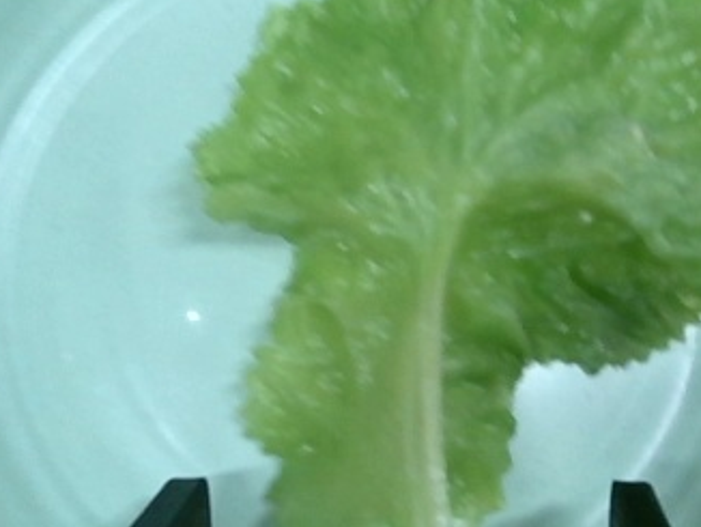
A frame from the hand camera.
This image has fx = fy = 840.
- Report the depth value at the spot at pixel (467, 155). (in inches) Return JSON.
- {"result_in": 6.4}
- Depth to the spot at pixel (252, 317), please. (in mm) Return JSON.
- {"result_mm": 168}
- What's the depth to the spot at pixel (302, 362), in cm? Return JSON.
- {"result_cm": 16.1}
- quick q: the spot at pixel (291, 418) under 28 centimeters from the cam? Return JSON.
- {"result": true}
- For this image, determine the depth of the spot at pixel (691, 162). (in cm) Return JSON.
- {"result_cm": 15.7}
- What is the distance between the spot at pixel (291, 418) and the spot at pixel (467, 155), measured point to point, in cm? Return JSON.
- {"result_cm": 6.1}
